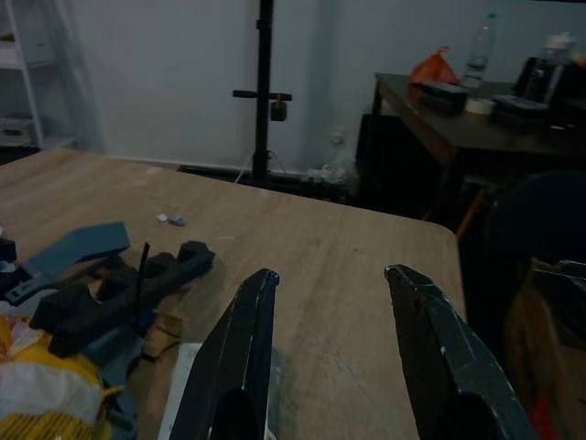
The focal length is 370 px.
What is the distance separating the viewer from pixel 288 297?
1.230 ft

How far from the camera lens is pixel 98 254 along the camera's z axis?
36.0 centimetres

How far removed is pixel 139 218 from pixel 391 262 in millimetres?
319

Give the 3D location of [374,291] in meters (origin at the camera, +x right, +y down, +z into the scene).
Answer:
(0.080, 0.074, 0.387)

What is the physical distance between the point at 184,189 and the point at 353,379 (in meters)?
0.380

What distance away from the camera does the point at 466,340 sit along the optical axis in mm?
74

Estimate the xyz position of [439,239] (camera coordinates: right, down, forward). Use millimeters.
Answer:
(179, 26, 475)

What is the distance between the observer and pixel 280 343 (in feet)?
1.064

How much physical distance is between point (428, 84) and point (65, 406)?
1.376m

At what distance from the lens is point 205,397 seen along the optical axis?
66 mm

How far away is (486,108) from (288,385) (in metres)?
1.174

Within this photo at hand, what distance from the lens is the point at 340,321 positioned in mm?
351

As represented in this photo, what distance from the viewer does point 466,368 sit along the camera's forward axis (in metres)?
0.068

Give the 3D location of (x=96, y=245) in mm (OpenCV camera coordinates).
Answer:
(-194, 25, 365)

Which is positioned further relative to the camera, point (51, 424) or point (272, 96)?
point (272, 96)

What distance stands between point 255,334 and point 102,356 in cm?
23.9

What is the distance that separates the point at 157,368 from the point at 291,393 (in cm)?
10.5

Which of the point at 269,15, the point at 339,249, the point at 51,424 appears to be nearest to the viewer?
the point at 51,424

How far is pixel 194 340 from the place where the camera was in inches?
12.57

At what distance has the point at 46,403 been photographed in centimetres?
18.7

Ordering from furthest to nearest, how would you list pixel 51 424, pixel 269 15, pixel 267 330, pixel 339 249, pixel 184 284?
pixel 269 15, pixel 339 249, pixel 184 284, pixel 51 424, pixel 267 330

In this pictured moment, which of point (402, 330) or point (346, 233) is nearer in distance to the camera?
point (402, 330)

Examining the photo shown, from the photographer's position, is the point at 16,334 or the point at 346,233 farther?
the point at 346,233
